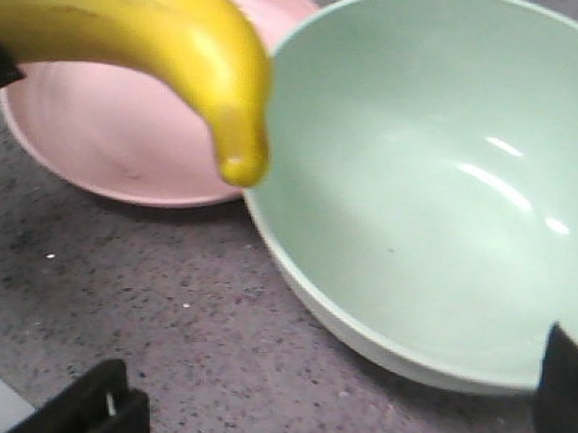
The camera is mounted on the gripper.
### Within 4 centimetres, is the end effector aimed at the banana at <120, 5>?
No

### From the wrist camera view, is the green bowl at <486, 177> on the gripper's left side?
No

### From the fingertips, how far forward (along the gripper axis) is the green bowl at <486, 177>? Roughly is fine. Spell it out.
Twenty-four centimetres

### How far does the hand need to go straight ahead to be even with the banana at <120, 5>? Roughly is fine. Spell it out.
Twelve centimetres

